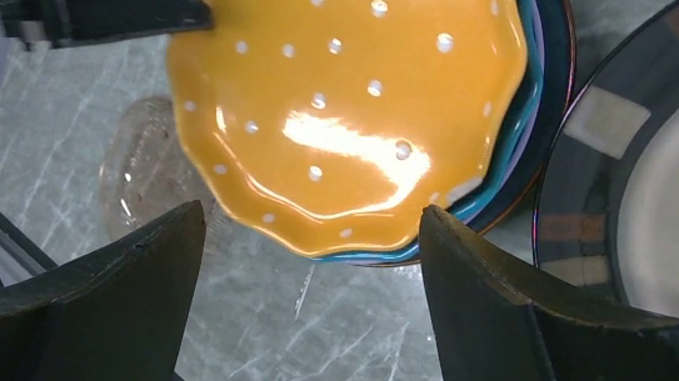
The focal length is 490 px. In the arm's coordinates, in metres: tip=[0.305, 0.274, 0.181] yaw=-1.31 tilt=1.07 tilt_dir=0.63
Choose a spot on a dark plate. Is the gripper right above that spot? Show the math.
Dark plate: at (664, 63)
Spot straight below the gripper: (478, 206)
Offset right in the image ≈ 0.093 m
Offset up in the image ≈ 0.059 m
Image right, in the arm's axes = (cos(yaw), sin(yaw)) = (cos(-1.31), sin(-1.31)) = (0.258, -0.966)
Image up, in the arm's axes = (-sin(yaw), cos(yaw)) = (0.966, 0.258)
Move = offset right × image right + offset up × image up = 0.093 × (0.258, -0.966) + 0.059 × (0.966, 0.258) = (0.081, -0.075) m
Target = tip + move = (0.305, 0.274) + (0.081, -0.075) = (0.386, 0.199) m
Length of the move = √(0.081² + (-0.075)²) = 0.110 m
Lined up (within 0.02 m)? 0.110 ≥ 0.02, so no
